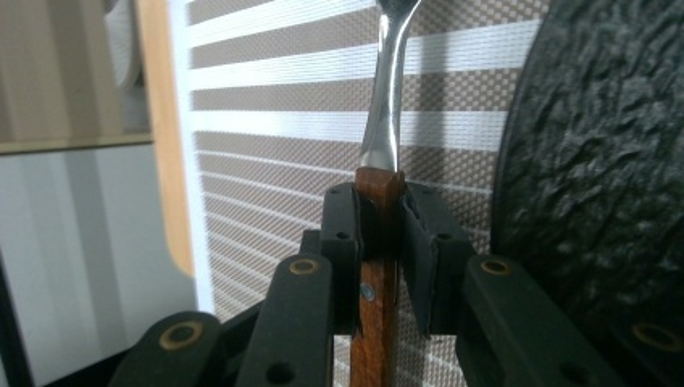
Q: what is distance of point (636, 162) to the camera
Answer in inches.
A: 2.6 inches
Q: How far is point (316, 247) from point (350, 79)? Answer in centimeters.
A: 7.2 centimeters
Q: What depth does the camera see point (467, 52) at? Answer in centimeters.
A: 9.9 centimeters
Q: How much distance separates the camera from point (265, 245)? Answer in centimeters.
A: 18.3 centimeters
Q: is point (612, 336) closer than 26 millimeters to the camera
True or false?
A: false
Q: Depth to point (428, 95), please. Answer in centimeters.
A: 10.9 centimeters
